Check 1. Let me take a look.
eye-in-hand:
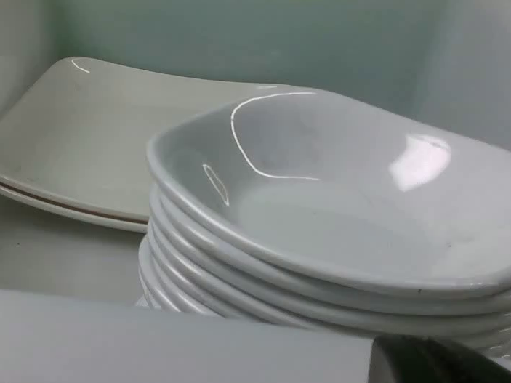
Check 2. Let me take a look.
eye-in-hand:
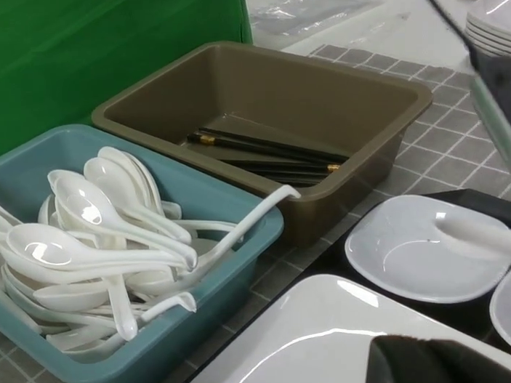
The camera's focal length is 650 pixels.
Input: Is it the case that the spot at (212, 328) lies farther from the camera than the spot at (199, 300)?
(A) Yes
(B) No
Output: A
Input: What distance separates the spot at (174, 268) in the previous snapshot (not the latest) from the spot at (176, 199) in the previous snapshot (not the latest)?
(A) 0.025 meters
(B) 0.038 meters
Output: A
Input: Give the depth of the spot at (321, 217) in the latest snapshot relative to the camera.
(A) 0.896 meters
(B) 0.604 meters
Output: B
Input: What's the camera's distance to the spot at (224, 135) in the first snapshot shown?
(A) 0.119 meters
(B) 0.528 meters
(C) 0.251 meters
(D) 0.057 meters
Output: C
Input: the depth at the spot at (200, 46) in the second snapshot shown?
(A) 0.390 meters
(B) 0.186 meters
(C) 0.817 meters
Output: C
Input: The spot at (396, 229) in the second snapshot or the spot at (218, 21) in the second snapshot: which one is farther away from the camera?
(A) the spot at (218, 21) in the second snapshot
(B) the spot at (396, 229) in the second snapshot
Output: A
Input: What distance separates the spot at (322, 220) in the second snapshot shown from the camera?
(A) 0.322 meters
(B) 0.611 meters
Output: B
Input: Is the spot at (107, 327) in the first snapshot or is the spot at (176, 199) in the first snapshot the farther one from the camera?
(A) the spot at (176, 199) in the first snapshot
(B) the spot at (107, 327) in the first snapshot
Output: A
